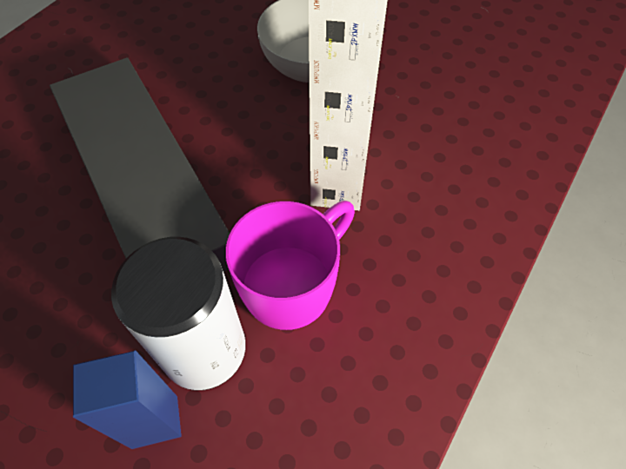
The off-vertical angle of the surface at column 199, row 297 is 90 deg.
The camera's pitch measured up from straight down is 31 deg.
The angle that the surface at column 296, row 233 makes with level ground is 85 deg.
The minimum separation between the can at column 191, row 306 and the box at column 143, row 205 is 2 centimetres.
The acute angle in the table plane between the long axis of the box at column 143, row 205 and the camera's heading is 30 deg.
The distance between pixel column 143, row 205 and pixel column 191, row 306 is 17 centimetres.
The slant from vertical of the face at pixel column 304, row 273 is 90 deg.
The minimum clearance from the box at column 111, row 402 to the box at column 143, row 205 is 8 centimetres.
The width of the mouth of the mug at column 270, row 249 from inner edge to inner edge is 8 centimetres.
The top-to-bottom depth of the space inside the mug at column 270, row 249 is 6 centimetres.
